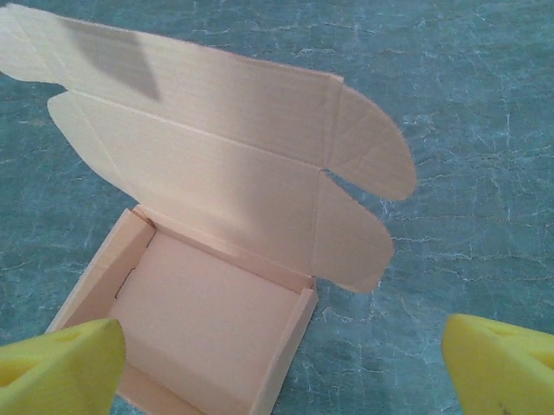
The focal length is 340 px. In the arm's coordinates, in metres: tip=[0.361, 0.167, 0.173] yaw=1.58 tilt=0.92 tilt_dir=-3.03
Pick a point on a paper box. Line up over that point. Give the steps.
Paper box: pixel (222, 142)
Where the gripper would land: (313, 356)
Error right in the image ≈ -0.027 m
Error up in the image ≈ 0.077 m
Image right, in the arm's axes = (cos(yaw), sin(yaw)) = (cos(1.58), sin(1.58)) = (-0.009, 1.000)
Image up, in the arm's axes = (-sin(yaw), cos(yaw)) = (-1.000, -0.009)
Move = error right * image right + error up * image up = -0.027 * (-0.009, 1.000) + 0.077 * (-1.000, -0.009) = (-0.077, -0.028) m
Target = tip + move = (0.361, 0.167) + (-0.077, -0.028) = (0.284, 0.139) m
Distance to move = sqrt((-0.077)^2 + (-0.028)^2) = 0.082 m
Already lined up (within 0.02 m)? 0.082 >= 0.02, so no
